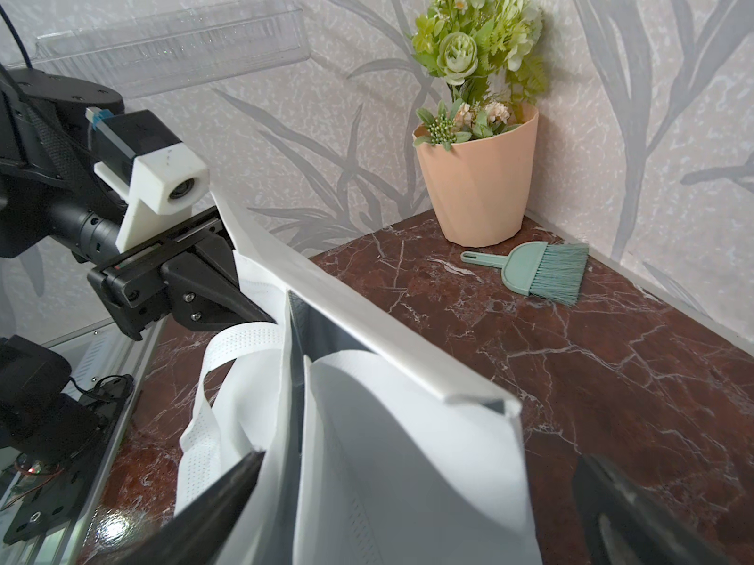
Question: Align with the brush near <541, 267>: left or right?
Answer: right

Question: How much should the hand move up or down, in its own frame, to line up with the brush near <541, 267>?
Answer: down: 10.8 cm

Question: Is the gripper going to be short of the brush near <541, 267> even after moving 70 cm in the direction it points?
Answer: no

